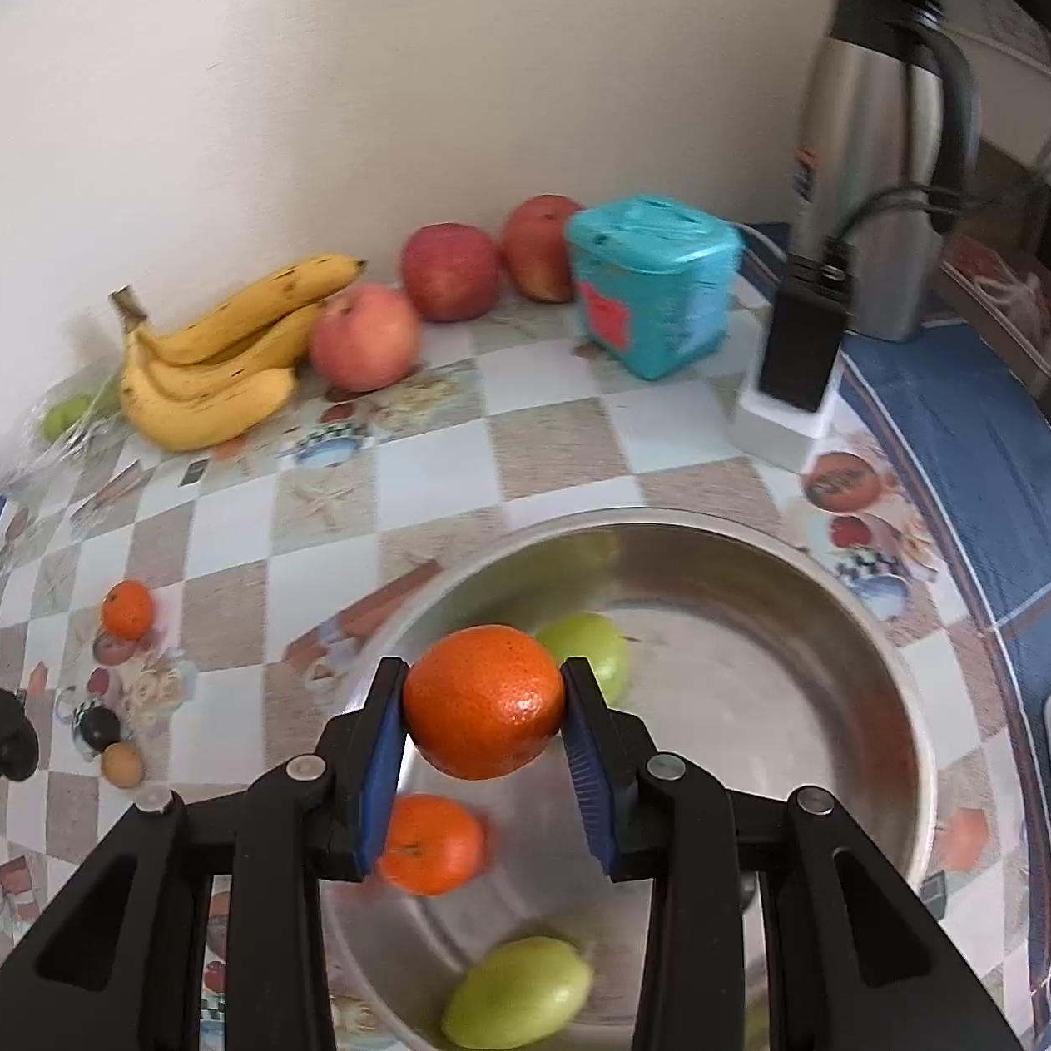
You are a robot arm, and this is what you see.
(1) Pushing it toward the image centre, which direction does the steel bowl near 760,673 go: left or right?
Solution: Left.
(2) Splitting the photo down the middle, which half would be wrong to throw away if the part of the steel bowl near 760,673 is needed, right or left?
Solution: Right.
